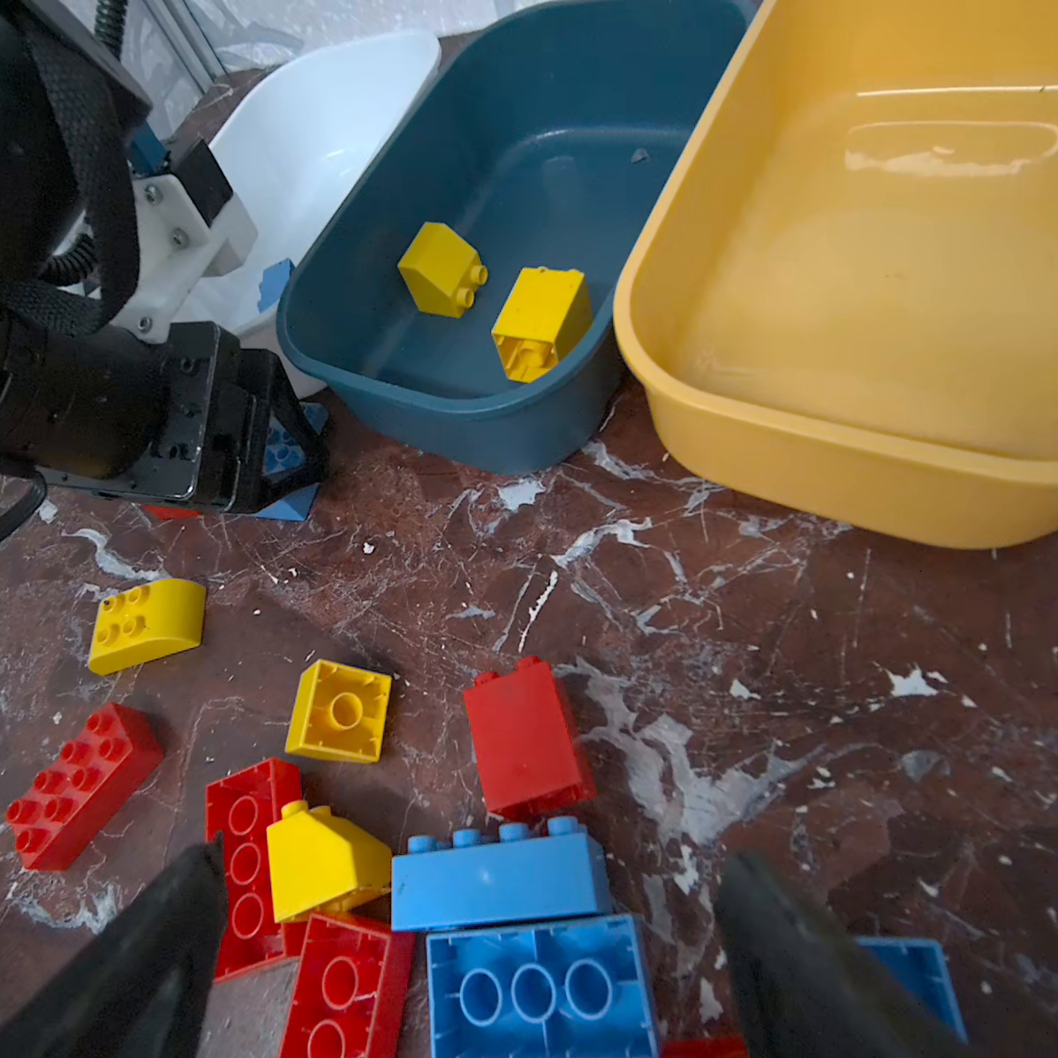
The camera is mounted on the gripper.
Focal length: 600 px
What's the actual width across the sloped yellow brick (cm)? No need to be exact. Leave out the unit.
Answer: 4
I'd like the distance from the camera to the sloped yellow brick. Answer in cm. No need to be exact. Leave out the unit.
Answer: 32
